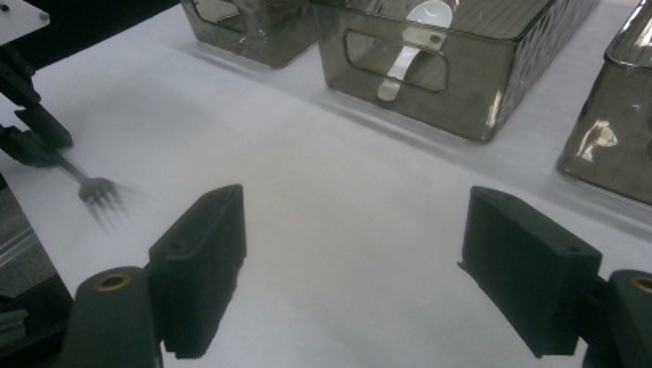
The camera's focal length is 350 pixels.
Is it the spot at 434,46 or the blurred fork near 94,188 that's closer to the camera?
the spot at 434,46

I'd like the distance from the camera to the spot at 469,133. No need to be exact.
24cm

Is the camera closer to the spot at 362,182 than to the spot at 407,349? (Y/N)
N

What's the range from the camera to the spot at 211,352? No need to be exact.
18cm

